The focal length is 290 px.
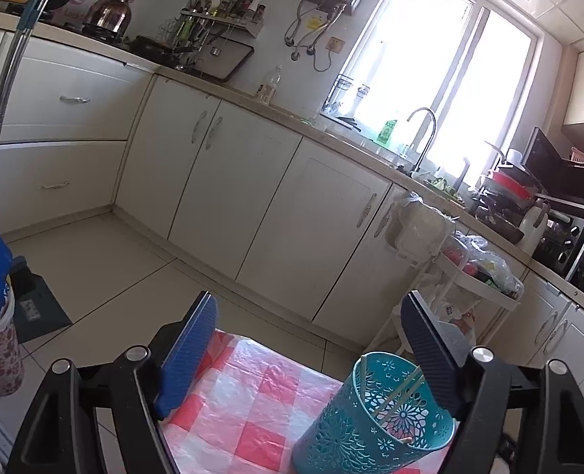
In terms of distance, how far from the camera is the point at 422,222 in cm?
88.3

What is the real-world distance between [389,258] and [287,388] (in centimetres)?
79.7

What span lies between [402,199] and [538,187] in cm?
94.7

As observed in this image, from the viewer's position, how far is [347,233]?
108.6 cm

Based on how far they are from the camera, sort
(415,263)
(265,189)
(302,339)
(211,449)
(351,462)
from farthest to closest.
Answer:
(302,339)
(265,189)
(415,263)
(211,449)
(351,462)

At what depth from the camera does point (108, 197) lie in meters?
1.22

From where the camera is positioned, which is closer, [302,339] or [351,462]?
[351,462]

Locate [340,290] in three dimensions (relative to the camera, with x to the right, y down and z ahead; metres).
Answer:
(0.196, 0.220, 1.154)

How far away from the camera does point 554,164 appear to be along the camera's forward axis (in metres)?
1.09

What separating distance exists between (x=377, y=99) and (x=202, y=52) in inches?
41.51

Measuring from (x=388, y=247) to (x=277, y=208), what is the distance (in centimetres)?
45.2

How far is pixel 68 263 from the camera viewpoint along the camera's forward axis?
867 millimetres

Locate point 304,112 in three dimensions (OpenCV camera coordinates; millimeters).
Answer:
(67, -688, 1496)

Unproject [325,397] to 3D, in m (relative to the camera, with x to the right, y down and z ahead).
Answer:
(0.048, 0.251, 0.402)

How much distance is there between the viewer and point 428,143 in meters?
1.33

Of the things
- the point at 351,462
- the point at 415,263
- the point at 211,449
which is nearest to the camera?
the point at 351,462

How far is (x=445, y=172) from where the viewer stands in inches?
58.32

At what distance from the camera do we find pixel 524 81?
4.021 ft

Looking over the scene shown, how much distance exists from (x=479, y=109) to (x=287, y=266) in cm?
149.1

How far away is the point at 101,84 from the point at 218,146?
0.56 metres

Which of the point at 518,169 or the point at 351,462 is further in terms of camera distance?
the point at 518,169

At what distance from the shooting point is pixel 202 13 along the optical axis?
4.169ft

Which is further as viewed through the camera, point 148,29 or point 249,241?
point 148,29
